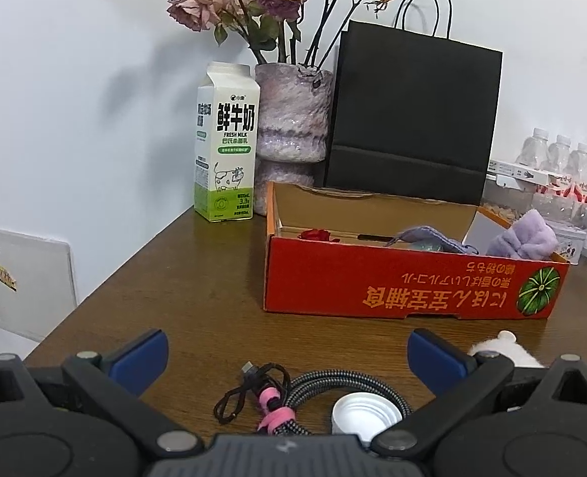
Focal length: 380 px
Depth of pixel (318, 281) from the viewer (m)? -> 0.313
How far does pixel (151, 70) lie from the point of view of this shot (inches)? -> 25.0
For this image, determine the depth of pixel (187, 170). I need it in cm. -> 69.5
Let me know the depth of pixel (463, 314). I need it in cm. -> 33.7
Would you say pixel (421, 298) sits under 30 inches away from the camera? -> yes
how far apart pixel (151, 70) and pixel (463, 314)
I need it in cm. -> 66.2
